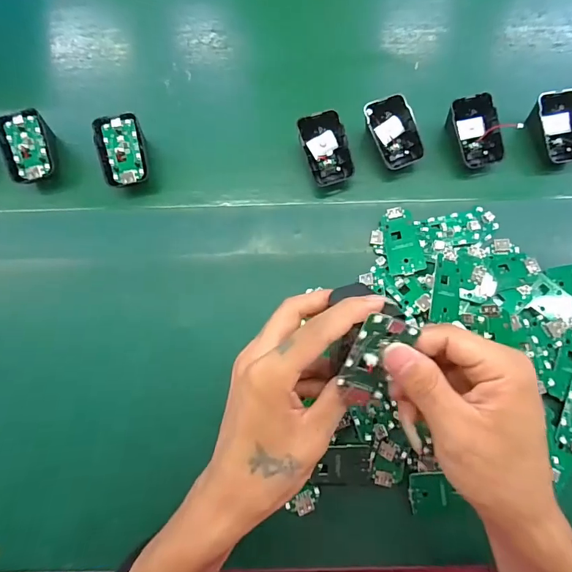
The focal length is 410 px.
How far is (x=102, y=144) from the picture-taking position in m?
0.395

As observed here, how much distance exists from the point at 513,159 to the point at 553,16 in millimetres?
199

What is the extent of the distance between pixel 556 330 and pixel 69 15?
2.096 ft

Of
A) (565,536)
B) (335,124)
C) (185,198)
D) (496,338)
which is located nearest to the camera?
(565,536)

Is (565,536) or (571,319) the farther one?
(571,319)

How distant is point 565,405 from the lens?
334mm

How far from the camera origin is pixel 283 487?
242mm

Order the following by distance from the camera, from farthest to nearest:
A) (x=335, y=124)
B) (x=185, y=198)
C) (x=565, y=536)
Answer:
(x=185, y=198), (x=335, y=124), (x=565, y=536)

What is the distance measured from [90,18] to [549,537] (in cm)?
64.4

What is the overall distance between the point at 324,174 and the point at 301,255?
87mm

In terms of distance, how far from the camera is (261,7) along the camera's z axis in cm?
47.1

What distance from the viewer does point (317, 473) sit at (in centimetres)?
33.8

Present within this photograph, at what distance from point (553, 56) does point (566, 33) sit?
33 mm

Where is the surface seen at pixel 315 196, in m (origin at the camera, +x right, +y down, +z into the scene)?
(0.031, -0.095, 0.410)

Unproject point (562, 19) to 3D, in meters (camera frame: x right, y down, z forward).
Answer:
(0.323, -0.312, 0.417)

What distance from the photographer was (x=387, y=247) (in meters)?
0.363

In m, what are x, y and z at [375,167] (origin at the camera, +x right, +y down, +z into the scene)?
(0.094, -0.126, 0.407)

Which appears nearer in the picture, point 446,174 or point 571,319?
point 571,319

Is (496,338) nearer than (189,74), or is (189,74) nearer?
(496,338)

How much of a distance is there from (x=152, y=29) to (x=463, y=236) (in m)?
0.424

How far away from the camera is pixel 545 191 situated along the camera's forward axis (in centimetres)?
39.6

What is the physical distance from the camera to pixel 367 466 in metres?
0.332

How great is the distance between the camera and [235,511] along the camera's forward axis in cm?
24.3
